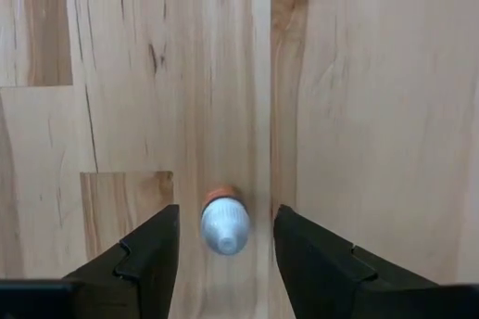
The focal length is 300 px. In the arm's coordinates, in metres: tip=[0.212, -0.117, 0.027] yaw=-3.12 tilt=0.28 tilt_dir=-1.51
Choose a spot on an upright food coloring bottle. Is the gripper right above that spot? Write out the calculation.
Upright food coloring bottle: at (224, 221)
Where the gripper would land: (231, 221)
Error right in the picture ≈ -0.003 m
Error up in the picture ≈ 0.000 m
Picture right, in the arm's axes = (cos(yaw), sin(yaw)) = (cos(-3.12), sin(-3.12)) = (-1.000, -0.022)
Picture up, in the arm's axes = (-sin(yaw), cos(yaw)) = (0.022, -1.000)
Move = error right * picture right + error up * picture up = -0.003 * (-1.000, -0.022) + 0.000 * (0.022, -1.000) = (0.003, 0.000) m
Target = tip + move = (0.212, -0.117) + (0.003, 0.000) = (0.215, -0.117) m
Length of the move = sqrt(0.003^2 + 0.000^2) = 0.003 m
Lined up (within 0.02 m)? 0.003 < 0.02, so yes
